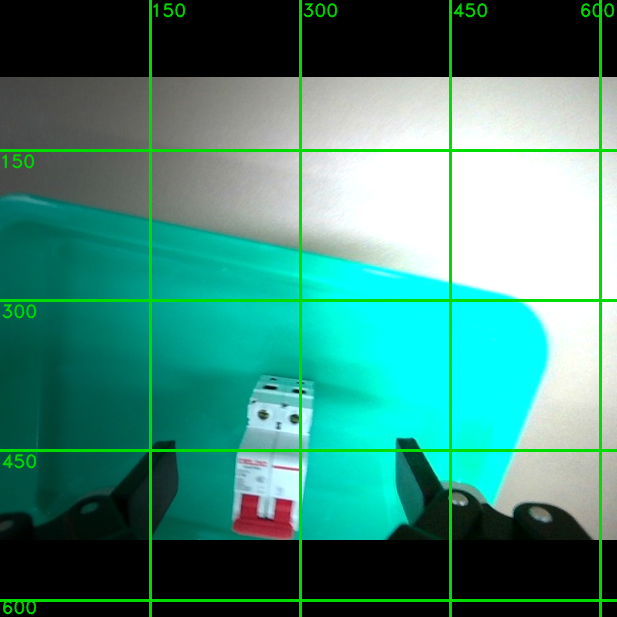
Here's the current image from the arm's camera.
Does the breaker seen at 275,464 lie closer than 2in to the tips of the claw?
yep
